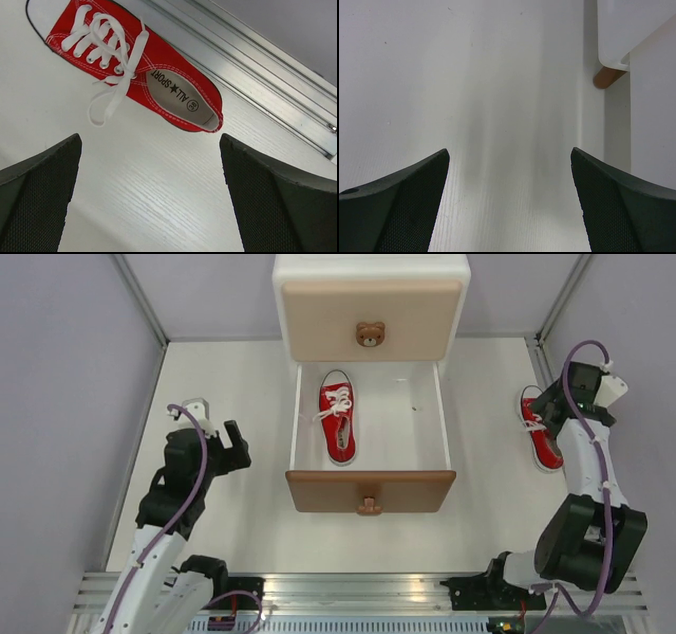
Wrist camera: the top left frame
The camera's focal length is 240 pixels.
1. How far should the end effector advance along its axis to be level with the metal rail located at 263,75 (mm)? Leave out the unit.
127
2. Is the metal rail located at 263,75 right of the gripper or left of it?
right
